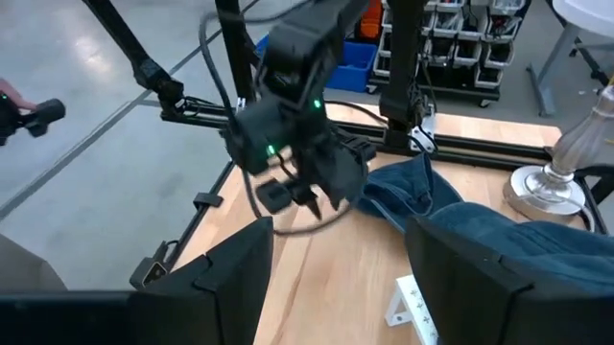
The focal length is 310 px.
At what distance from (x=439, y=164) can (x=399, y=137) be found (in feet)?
0.360

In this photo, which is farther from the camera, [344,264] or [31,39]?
[31,39]

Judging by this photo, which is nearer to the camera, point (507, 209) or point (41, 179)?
point (507, 209)

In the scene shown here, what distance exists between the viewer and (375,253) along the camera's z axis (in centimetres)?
56.9

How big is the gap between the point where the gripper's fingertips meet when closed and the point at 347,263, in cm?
47.5

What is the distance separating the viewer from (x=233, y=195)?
681 millimetres

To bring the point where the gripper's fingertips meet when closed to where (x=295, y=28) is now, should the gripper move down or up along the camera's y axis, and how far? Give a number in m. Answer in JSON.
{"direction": "up", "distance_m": 0.170}

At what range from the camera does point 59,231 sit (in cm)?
158.2

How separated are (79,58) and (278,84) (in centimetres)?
348.0

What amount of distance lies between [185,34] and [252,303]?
3658 mm

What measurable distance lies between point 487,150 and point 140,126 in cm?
217.2

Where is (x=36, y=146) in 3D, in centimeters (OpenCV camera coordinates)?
(-182.2, -19.4, 205.5)

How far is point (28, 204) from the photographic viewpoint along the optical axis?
1718 millimetres

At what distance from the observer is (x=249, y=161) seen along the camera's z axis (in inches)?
13.16

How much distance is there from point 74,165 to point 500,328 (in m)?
2.389

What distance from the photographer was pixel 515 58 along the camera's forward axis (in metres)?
2.670

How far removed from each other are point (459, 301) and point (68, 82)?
3371 mm

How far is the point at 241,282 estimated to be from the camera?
71 mm

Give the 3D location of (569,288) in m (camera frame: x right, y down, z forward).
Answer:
(0.052, 0.023, 0.061)

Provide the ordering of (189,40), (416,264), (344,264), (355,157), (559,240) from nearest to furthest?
(416,264) < (559,240) < (355,157) < (344,264) < (189,40)

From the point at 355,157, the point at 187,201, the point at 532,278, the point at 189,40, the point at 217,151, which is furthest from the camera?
the point at 189,40

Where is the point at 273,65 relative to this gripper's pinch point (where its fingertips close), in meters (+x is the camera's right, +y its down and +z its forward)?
(-0.047, -0.135, 0.220)

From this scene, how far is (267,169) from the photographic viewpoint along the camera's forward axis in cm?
34.3

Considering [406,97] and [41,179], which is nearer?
[406,97]

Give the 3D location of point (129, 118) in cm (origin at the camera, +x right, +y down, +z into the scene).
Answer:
(-129.5, -41.3, 223.6)

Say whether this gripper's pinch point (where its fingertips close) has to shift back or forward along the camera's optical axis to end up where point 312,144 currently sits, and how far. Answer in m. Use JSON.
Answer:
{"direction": "forward", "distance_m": 0.265}

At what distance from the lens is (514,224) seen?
32.8 centimetres
